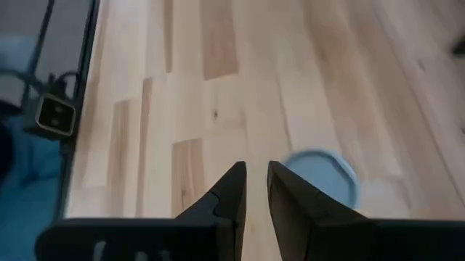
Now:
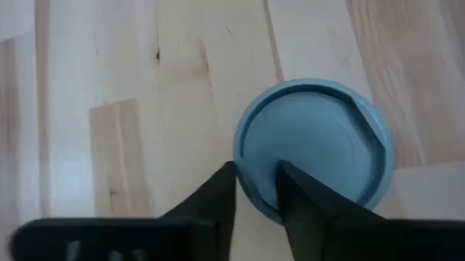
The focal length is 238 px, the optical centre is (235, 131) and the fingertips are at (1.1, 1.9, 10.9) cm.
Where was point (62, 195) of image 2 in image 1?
[151, 194]
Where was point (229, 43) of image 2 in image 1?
[258, 113]
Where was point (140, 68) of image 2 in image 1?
[205, 121]
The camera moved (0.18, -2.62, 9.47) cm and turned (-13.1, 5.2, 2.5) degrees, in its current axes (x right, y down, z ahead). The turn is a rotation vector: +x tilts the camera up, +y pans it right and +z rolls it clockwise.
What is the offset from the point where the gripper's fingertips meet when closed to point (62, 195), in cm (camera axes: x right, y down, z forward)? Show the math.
Match in image 1: (151, 194)
Lens distortion: small
Without the rotation = (151, 194) rotated by (13.1, -5.2, -2.5) degrees = (131, 143)
Parallax in x = 131 - 62 = 69 px
Pixels from centre = 131 - 235 = -104 px
Depth = (focal length * move right - pixels from centre * move ahead) / parallax = (238 * 0.18 - (-104) * 9.47) / 69 = (42.84 - (-984.88)) / 69 = 1027.72 / 69 = 14.9 cm
Right of the camera ≈ -11.0 cm
Down from the camera ≈ 4.1 cm
Offset = (right, down, depth) - fingertips = (-11.0, 4.1, 14.9) - (1.1, 1.9, 10.9) = (-12.1, 2.2, 4.0) cm
Would the fingertips close on that exact spot? no
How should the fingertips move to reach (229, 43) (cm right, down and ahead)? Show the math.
Match in image 1: (258, 113)
Lens distortion: small, but the point shifts too little to triangulate reliably
Depth ≈ 13.3 cm
Right of the camera = (x - centre x) * depth / focal length = (229 - 235) * 13.3 / 238 = -0.3 cm
Down from the camera = (y - centre y) * depth / focal length = (43 - 131) * 13.3 / 238 = -4.9 cm
Offset = (right, down, depth) - fingertips = (-0.3, -4.9, 13.3) - (1.1, 1.9, 10.9) = (-1.4, -6.8, 2.4) cm
Would the fingertips close on that exact spot? no
